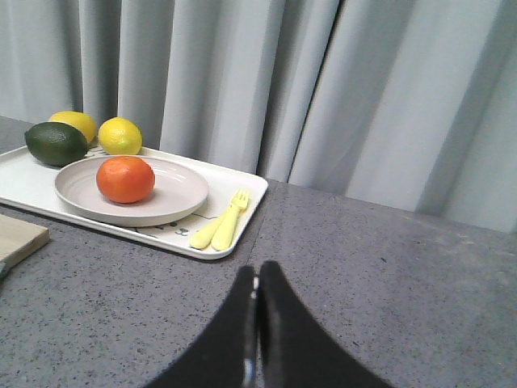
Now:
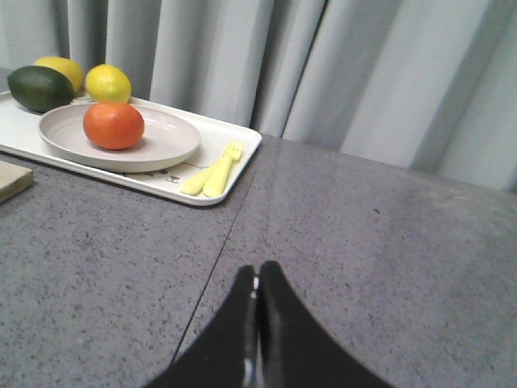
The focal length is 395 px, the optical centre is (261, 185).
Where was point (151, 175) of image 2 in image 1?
[161, 228]
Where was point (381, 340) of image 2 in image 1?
out of view
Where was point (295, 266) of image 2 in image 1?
hidden
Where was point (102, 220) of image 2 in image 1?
[115, 278]
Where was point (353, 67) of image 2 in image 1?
[355, 115]
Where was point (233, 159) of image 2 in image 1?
[240, 209]
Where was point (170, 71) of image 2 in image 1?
[180, 121]
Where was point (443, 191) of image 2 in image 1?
[450, 237]
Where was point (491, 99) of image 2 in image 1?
[492, 144]
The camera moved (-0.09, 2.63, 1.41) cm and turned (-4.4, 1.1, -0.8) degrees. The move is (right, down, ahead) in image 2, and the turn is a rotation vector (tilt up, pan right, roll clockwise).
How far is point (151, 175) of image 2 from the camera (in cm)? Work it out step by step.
Match in image 1: (161, 228)
Lens distortion: small
Without the rotation = (161, 228) rotated by (4.4, -1.1, 0.8) degrees = (153, 196)
Shift in y = 196 − 175 = 21 px
Pixels from centre = 196 − 185 = 11 px
Depth = (focal length × move down − pixels from centre × move ahead) ÷ shift = (395 × 2.63 − 11 × 1.41) ÷ 21 = (1038.85 − 15.51) ÷ 21 = 1023.34 ÷ 21 = 48.7 cm
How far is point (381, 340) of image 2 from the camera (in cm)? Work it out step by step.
Match in image 1: out of view, so can't triangulate
Estimated depth ≈ 31.1 cm
